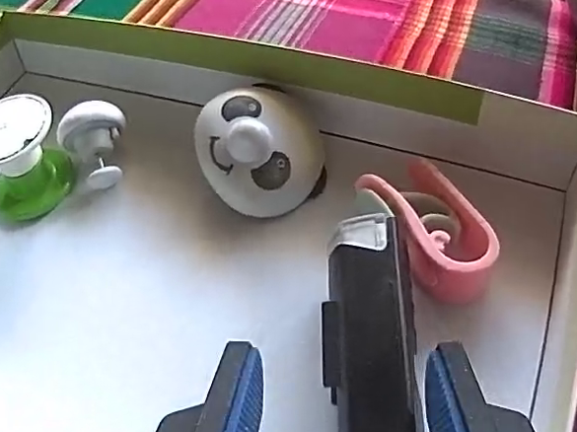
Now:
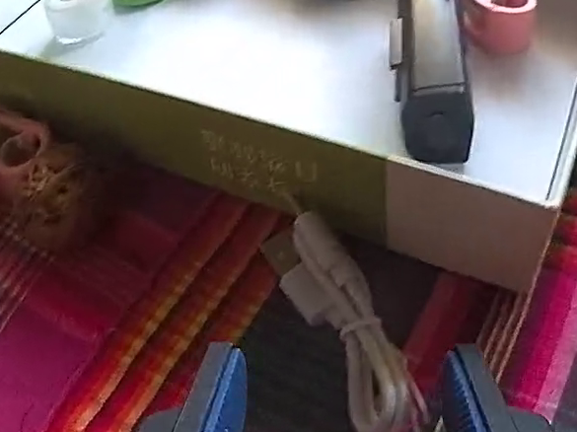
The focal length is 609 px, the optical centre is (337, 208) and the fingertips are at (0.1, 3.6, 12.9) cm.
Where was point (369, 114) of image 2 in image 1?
[299, 422]
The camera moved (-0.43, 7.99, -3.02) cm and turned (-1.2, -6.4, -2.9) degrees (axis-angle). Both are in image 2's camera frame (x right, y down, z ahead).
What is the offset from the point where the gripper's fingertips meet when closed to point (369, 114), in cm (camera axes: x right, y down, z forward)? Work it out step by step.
Match in image 1: (299, 422)
Lens distortion: small
Without the rotation = (299, 422) rotated by (1.2, 6.4, 2.9) degrees = (357, 407)
Disparity in y = 407 - 114 = 293 px
Pixels from centre = 407 - 208 = 199 px
Depth = (focal length * move down - pixels from centre * move ahead) / disparity = (609 * 7.99 - 199 * (-3.02)) / 293 = (4865.91 - (-600.98)) / 293 = 5466.89 / 293 = 18.7 cm
Right of the camera = (x - centre x) * depth / focal length = (369 - 337) * 18.7 / 609 = 1.0 cm
Down from the camera = (y - centre y) * depth / focal length = (114 - 208) * 18.7 / 609 = -2.9 cm
Offset = (right, down, depth) - fingertips = (1.0, -2.9, 18.7) - (0.1, 3.6, 12.9) = (0.9, -6.5, 5.8) cm
If I closed now, would that point be between the fingertips? no
